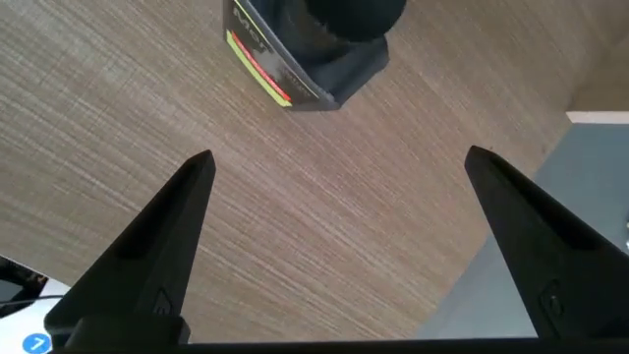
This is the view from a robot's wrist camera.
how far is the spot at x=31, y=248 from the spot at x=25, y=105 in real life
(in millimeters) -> 81mm
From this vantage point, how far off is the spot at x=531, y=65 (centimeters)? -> 26.6cm
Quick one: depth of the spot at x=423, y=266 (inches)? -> 11.1in
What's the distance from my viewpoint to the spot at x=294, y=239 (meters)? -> 0.239m
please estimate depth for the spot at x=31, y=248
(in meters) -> 0.184m
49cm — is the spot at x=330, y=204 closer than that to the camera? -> yes
